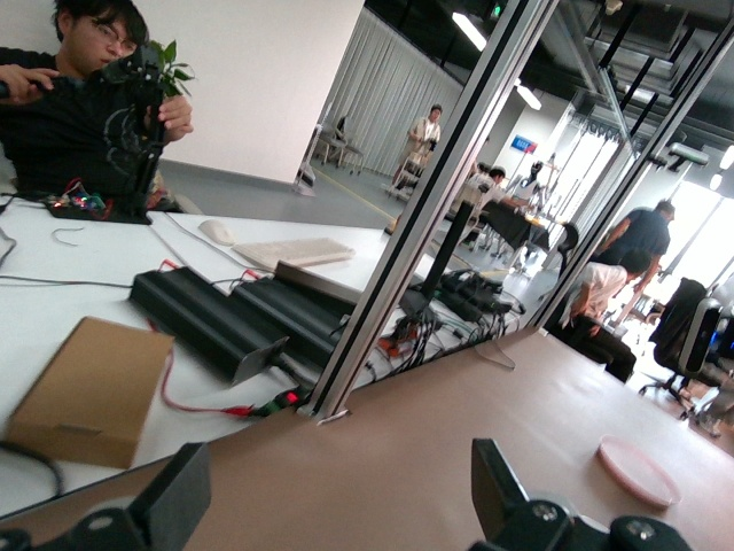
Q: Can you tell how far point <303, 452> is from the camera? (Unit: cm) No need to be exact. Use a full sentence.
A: The range from the camera to point <303, 452> is 61 cm.
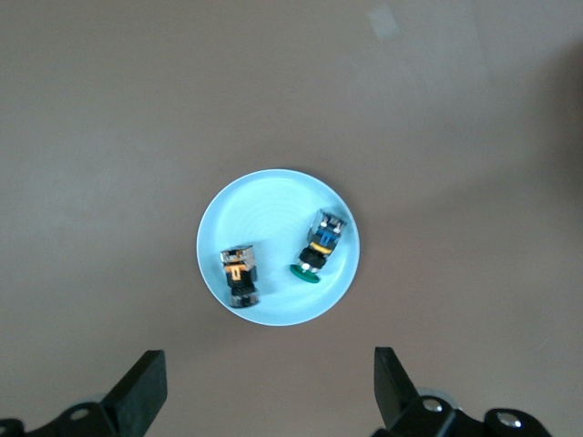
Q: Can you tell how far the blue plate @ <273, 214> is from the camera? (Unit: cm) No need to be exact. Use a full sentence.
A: The range from the camera to the blue plate @ <273, 214> is 41 cm.
